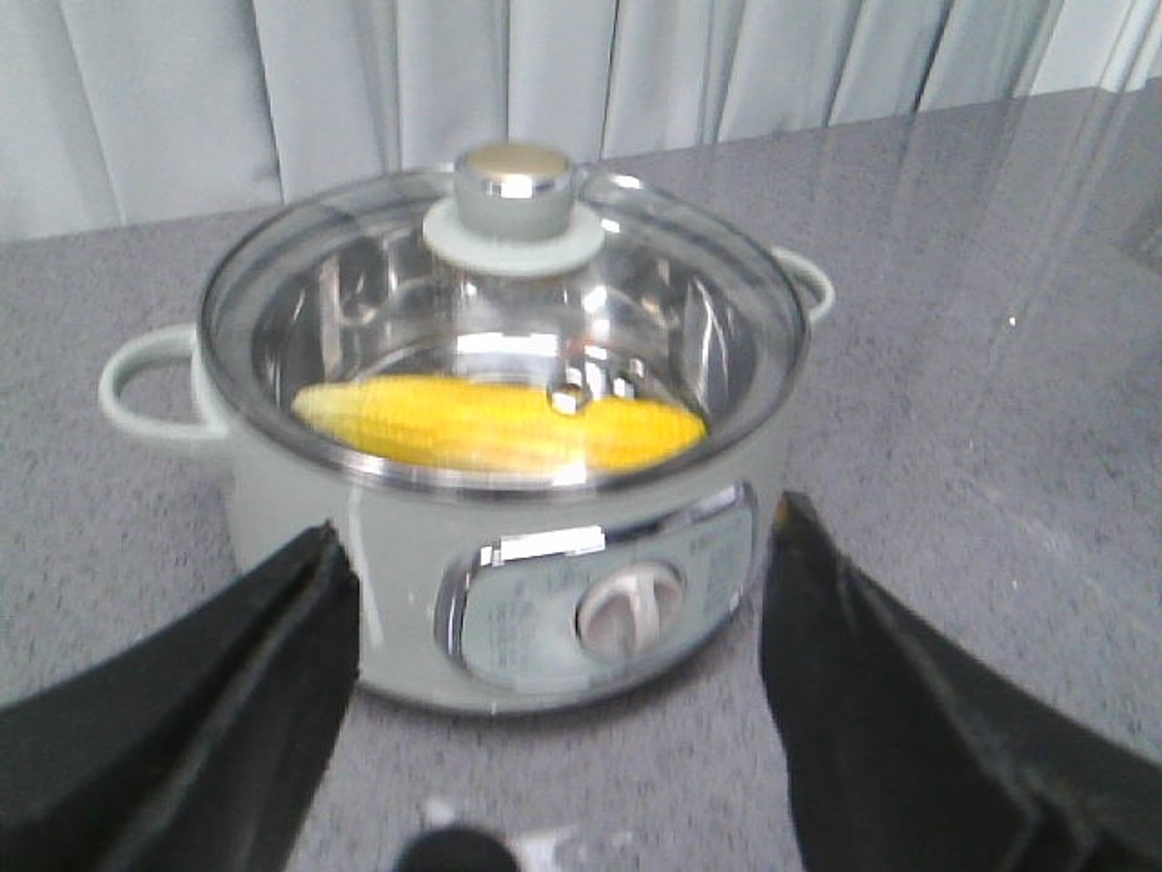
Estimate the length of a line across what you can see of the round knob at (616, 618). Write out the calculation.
Physical span: about 3.9 cm
Opposite edges: (579, 637), (681, 586)
Span in pixels = sqrt((681 - 579)^2 + (637 - 586)^2) = 114 px
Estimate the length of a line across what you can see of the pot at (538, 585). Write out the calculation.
Physical span: about 25.9 cm
Opposite edges: (329, 194), (717, 627)
Span in pixels = sqrt((717 - 329)^2 + (627 - 194)^2) = 581 px
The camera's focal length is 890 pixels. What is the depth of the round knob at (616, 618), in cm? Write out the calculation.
Depth = focal length * physical span / span in pixels = 890 * 3.9 / 114 = 30.4 cm
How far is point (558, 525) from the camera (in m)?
0.276
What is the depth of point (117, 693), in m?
0.074
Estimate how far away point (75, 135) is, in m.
0.601
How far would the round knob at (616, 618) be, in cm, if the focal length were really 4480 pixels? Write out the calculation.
Depth = focal length * physical span / span in pixels = 4480 * 3.9 / 114 = 153.3 cm
